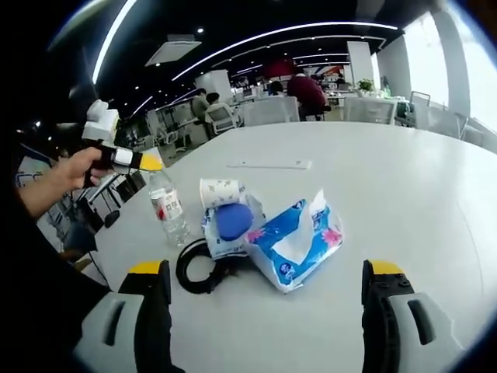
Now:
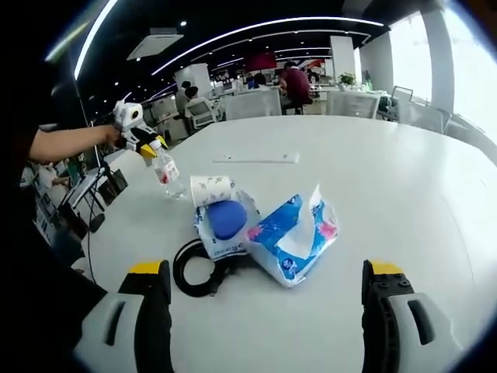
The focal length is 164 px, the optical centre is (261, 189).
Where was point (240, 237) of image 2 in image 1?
[241, 239]
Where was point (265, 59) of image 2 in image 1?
[284, 66]
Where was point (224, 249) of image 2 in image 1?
[225, 250]
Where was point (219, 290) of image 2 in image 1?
[217, 289]
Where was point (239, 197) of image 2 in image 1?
[248, 201]
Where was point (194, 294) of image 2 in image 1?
[194, 290]
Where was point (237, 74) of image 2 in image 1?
[257, 81]
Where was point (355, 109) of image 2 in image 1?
[373, 115]
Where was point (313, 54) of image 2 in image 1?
[332, 61]
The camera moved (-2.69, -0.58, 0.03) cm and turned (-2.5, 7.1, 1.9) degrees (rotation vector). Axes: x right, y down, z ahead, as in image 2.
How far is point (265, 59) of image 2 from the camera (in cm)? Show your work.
Same point in image 1: (284, 66)
Lens distortion: too large to triangulate
Depth by eye ≈ 241.4 cm
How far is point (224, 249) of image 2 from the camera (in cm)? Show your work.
Same point in image 1: (225, 250)
Lens distortion: small
Without the rotation = (225, 250) rotated by (2.5, -7.1, -1.9) degrees = (206, 245)
Parallax in x = 206 − 224 = -18 px
Pixels from centre = 206 − 261 = -55 px
Depth = (focal length × move right − pixels from centre × move ahead) / parallax = (164 × (-2.69) − (-55) × 0.03) / (-18) = (-441.16 − (-1.65)) / (-18) = -439.51 / (-18) = 24.4 cm
